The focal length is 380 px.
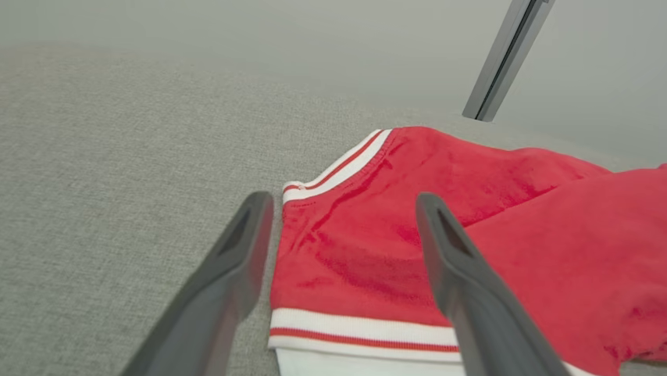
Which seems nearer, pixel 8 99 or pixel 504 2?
pixel 8 99

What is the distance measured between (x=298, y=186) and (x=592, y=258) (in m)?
0.188

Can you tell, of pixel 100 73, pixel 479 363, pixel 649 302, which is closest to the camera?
pixel 479 363

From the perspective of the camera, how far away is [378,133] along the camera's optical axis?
0.284 meters

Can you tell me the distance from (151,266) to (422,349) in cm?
13.7

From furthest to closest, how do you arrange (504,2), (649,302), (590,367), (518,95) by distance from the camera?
(518,95) → (504,2) → (649,302) → (590,367)

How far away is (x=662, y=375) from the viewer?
193mm

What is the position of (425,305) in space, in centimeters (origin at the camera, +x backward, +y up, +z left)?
(-19.4, -6.0, -4.7)

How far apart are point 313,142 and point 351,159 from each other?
5.2 centimetres

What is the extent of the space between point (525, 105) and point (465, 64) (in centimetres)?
14.8

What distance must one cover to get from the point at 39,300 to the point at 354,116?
26.8 centimetres

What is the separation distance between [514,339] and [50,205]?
0.785 feet

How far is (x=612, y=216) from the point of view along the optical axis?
257 mm

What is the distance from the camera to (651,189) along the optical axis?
0.288 m

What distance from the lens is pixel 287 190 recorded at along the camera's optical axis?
234mm

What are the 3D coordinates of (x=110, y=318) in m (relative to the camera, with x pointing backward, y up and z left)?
(-0.172, -0.057, 0.097)

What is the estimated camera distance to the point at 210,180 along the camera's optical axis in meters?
0.249

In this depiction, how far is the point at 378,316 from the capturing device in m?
0.188

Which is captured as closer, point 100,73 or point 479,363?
point 479,363

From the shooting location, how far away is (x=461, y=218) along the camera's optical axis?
0.770ft

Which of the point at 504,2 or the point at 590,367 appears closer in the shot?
the point at 590,367

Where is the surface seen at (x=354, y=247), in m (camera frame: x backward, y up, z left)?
(-0.205, -0.032, -0.011)

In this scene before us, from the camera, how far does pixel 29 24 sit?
0.709 meters
